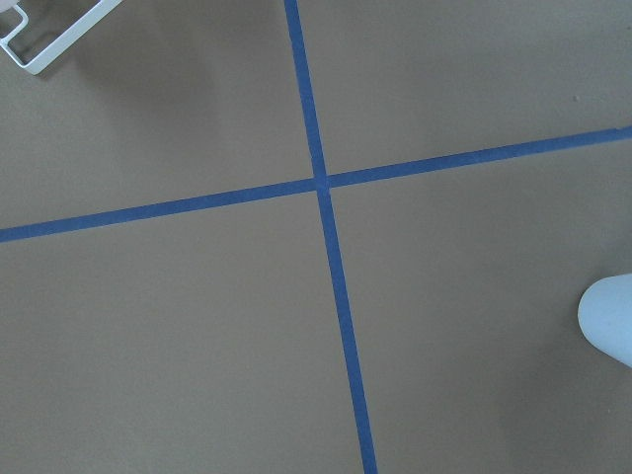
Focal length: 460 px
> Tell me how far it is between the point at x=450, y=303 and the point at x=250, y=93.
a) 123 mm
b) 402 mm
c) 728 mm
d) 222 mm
d
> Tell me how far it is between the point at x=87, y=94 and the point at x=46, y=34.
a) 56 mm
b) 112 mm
a
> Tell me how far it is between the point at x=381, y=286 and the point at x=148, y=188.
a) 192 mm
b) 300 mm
a
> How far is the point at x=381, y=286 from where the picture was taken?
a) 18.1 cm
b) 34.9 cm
b
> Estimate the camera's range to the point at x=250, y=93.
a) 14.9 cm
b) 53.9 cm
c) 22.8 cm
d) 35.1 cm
d
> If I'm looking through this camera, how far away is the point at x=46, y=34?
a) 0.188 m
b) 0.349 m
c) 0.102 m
b
